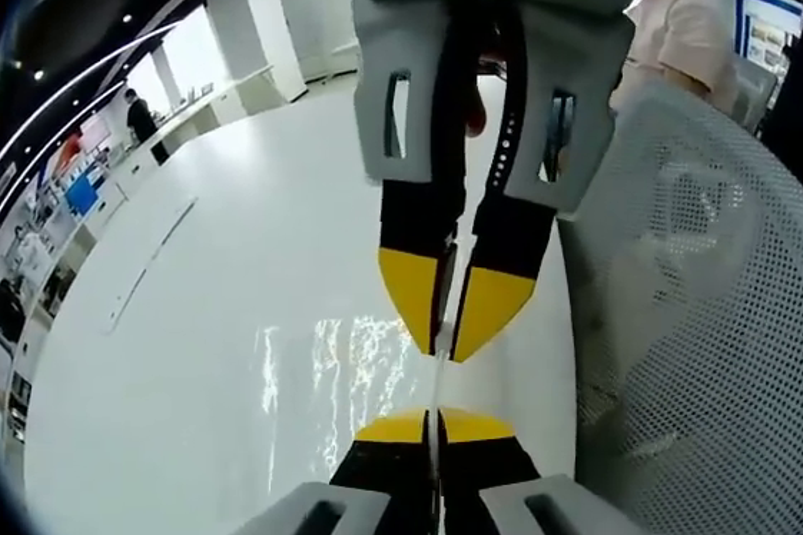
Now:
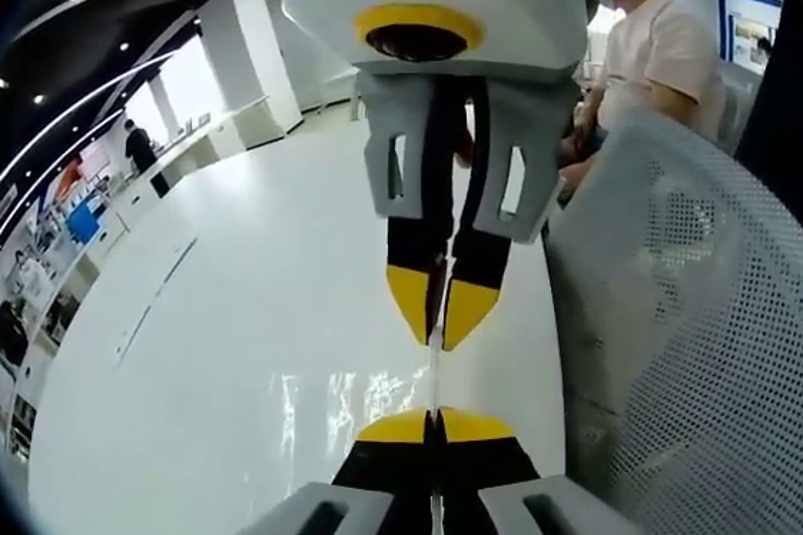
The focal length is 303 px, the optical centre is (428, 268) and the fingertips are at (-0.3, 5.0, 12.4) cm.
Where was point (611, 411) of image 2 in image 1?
[611, 394]
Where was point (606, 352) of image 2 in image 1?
[608, 334]
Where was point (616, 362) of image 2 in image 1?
[618, 345]
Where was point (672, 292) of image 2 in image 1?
[674, 282]
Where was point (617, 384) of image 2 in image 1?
[618, 366]
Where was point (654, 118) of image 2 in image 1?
[674, 92]
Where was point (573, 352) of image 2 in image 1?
[582, 337]
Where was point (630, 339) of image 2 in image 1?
[635, 322]
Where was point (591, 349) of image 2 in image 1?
[596, 332]
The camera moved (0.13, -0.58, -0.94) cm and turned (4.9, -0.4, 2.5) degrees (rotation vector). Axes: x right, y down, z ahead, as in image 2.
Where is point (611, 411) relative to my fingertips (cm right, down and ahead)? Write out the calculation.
In image 1: (611, 394)
Lens distortion: too large to triangulate
Depth ≈ 15.4 cm
Right of the camera ≈ 11.9 cm
Down from the camera ≈ 9.3 cm
From the fingertips = (right, down, depth) - fingertips = (11.9, 9.3, 15.4) - (-0.3, 5.0, 12.4) = (12.2, 4.3, 3.0) cm
Is that point where the fingertips would close? no
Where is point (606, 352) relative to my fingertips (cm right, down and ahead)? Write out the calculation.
In image 1: (608, 334)
Lens distortion: noticeable, but triangulation still works here
Without the rotation = (608, 334) rotated by (-4.9, 0.4, -2.5) degrees = (618, 354)
Disparity in x = 618 - 606 = 12 px
Pixels from centre = 618 - 428 = 190 px
Depth = (focal length × move right - pixels from centre × move ahead) / disparity = (303 × 0.13 - 190 × (-0.94)) / 12 = (39.39 - (-178.6)) / 12 = 217.99 / 12 = 18.2 cm
Right of the camera ≈ 12.6 cm
Down from the camera ≈ 6.0 cm
From the fingertips = (right, down, depth) - fingertips = (12.6, 6.0, 18.2) - (-0.3, 5.0, 12.4) = (12.9, 1.0, 5.8) cm
Is that point where the fingertips would close? no
